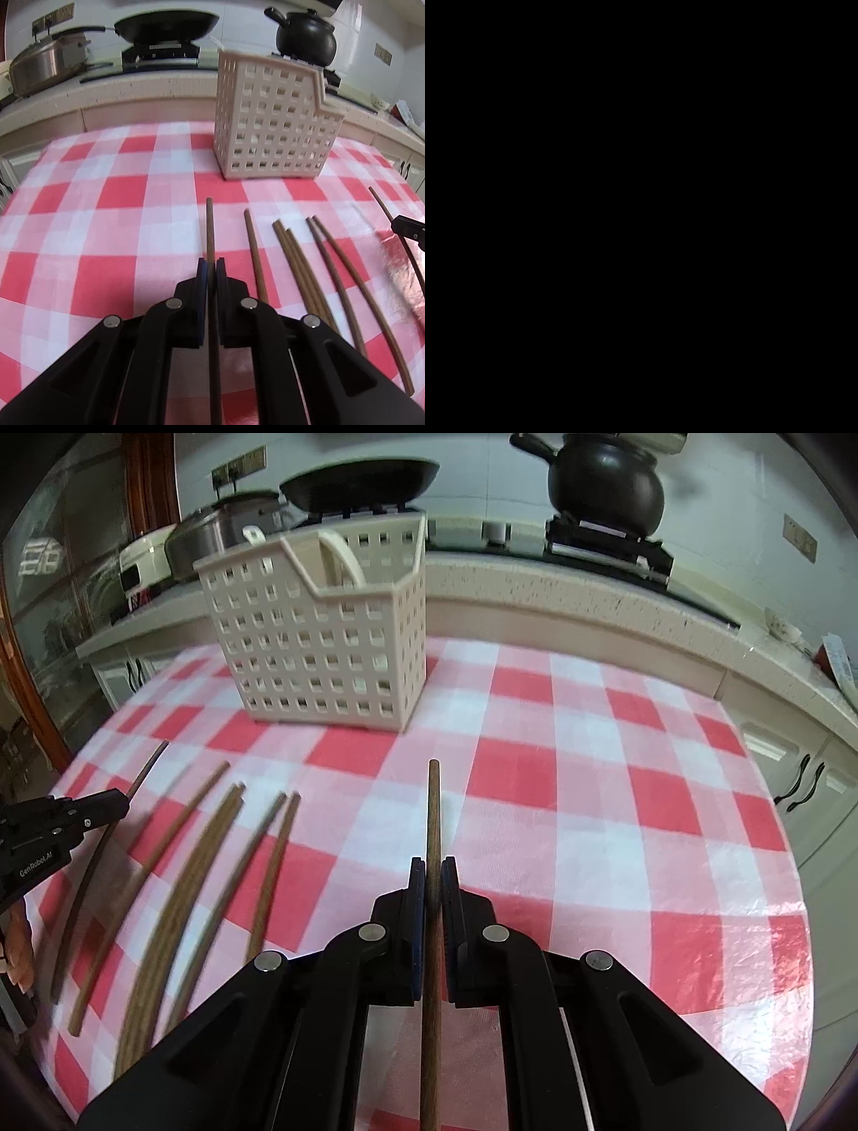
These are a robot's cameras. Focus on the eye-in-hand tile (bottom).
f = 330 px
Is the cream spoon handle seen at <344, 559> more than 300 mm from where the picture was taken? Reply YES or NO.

NO

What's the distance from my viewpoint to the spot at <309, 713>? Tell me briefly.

235 mm or so.

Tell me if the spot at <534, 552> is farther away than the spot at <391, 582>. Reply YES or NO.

YES

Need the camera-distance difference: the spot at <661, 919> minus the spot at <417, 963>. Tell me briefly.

About 61 mm further away.

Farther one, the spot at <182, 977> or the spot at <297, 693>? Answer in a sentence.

The farther one is the spot at <297, 693>.

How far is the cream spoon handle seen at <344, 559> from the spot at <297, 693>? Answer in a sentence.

My estimate is 104 mm.

